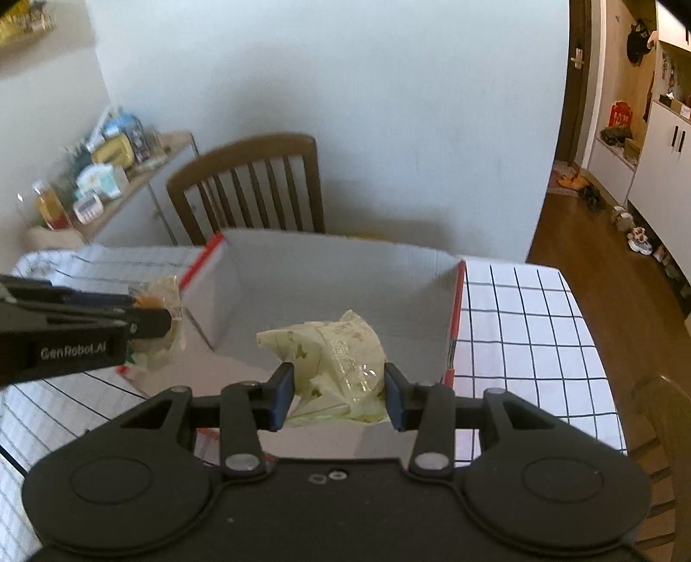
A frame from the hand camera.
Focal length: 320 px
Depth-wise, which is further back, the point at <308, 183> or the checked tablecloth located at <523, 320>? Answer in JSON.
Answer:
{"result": "point at <308, 183>"}
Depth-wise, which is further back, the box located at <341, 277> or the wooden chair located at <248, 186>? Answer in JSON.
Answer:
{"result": "wooden chair"}
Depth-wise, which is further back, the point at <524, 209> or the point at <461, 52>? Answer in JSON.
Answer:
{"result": "point at <524, 209>"}
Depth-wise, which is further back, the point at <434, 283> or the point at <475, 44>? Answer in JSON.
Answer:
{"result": "point at <475, 44>"}
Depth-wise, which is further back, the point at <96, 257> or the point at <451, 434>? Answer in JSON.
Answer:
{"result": "point at <96, 257>"}
